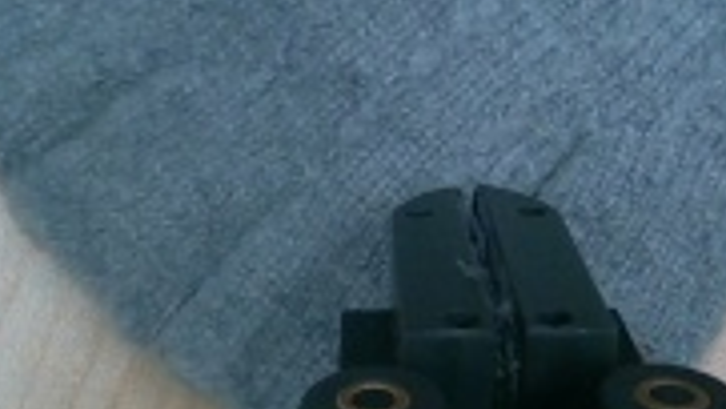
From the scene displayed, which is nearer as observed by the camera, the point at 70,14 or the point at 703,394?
the point at 703,394

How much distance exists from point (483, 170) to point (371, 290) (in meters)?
0.022

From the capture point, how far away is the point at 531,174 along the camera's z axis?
0.375 feet

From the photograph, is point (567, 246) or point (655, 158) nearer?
point (567, 246)

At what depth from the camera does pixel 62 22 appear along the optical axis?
11.4cm

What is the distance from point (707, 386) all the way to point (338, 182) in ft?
0.176

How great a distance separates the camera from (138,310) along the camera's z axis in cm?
10.8

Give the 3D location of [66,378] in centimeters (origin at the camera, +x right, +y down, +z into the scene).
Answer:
(-3.6, 2.1, 10.7)

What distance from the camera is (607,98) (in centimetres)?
11.7

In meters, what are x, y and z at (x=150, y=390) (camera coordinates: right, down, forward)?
(-0.026, 0.023, 0.107)

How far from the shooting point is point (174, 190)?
0.364 feet

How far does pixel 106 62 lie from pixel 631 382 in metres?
0.075

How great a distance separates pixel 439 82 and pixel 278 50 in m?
0.021

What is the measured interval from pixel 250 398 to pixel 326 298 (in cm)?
1.6

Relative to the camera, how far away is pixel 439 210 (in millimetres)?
109

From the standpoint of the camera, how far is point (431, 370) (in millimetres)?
80

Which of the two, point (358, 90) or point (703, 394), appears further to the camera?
point (358, 90)

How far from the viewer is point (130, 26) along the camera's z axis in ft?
0.374

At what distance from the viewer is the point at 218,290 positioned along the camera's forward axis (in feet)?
0.358

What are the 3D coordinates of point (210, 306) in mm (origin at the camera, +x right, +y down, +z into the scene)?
(-19, 13, 109)

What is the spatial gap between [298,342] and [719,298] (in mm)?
56
